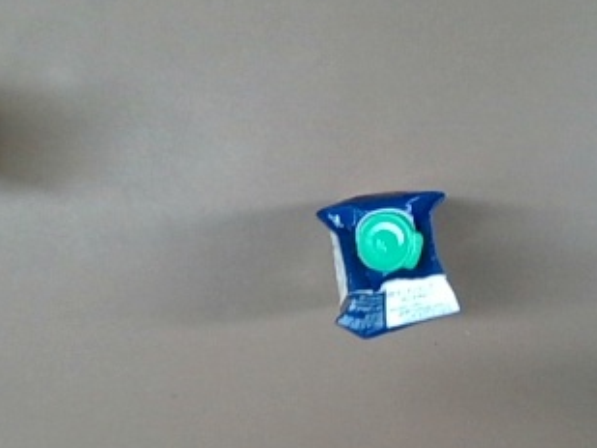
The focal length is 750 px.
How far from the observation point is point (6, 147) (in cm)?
60.8

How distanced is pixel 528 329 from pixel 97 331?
0.346 metres

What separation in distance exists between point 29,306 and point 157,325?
0.105 m

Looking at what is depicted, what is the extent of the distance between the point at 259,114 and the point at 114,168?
122 mm

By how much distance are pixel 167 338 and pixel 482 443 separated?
269 mm

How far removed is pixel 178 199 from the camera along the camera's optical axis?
60.0cm

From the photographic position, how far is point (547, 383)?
582 millimetres

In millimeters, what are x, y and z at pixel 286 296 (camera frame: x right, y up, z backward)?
(-9, -59, -596)

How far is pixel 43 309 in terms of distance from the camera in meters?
0.610

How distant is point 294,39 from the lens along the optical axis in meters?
0.589

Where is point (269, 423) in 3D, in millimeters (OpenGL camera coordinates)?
(-23, -163, -599)

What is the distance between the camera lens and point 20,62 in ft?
1.983

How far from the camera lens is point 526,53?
1.892 feet

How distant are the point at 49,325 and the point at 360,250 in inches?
12.87

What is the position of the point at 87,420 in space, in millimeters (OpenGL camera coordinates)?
(-173, -162, -610)

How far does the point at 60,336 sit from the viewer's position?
61.0cm

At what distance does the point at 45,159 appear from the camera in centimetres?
60.6

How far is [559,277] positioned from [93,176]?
375 millimetres
